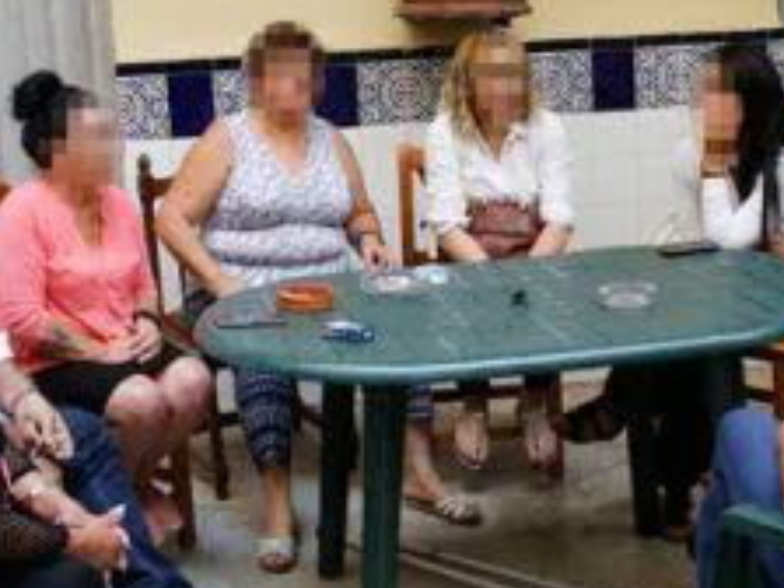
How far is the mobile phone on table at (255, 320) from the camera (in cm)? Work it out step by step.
Opposite edges: (211, 322), (288, 320)
True size: about 13.8 cm
Size in the image = sqrt((288 - 211)^2 + (322 - 320)^2) = 77 px
Focal length: about 1530 px
Distance from the camera = focal length * true size / size in the image = 1530 * 13.8 / 77 = 274.2 cm
